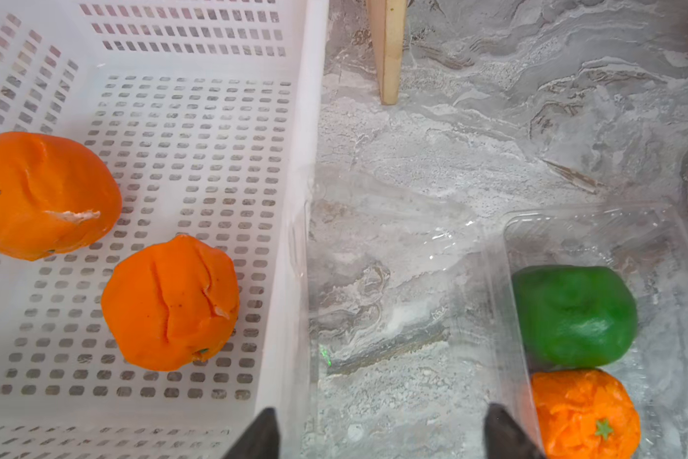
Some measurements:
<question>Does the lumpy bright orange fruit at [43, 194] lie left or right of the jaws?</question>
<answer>Left</answer>
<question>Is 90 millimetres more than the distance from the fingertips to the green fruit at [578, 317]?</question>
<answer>No</answer>
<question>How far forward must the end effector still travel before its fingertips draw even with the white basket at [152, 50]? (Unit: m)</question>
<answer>About 0.276 metres</answer>
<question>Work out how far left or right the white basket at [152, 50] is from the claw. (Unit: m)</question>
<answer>0.209 metres left</answer>
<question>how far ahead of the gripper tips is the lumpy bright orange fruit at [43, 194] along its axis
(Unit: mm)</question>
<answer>About 126 millimetres</answer>
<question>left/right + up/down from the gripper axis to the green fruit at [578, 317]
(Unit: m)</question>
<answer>0.114 metres right, 0.040 metres down</answer>
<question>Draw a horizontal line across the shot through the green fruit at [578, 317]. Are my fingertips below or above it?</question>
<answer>Below</answer>
